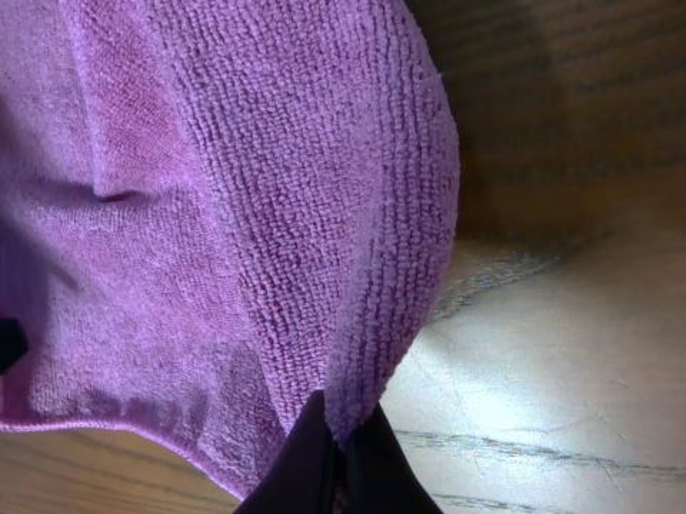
### The point at (499,337) is how far from the camera, in cm? Roughly is fine. Answer in JSON.
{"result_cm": 13}

### Of the point at (383,303) and the point at (513,303), which is a longer way from the camera? Answer in JSON.
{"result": "point at (513,303)"}

### How far is the point at (210,97) from where the picture was taken, in cm? Roughly is fine. Answer in JSON.
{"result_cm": 14}

### If I'm looking through this camera, how far away is the point at (613,476), in cm? Roughly is fine. Answer in JSON.
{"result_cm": 13}

### How far into the scene is the point at (97,180), counting from the camera, in cm? Roughly is fine. Answer in JSON.
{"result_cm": 17}

### Need depth of the point at (392,204) from the camera. Use cm. Roughly is fine. Answer in JSON.
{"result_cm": 10}

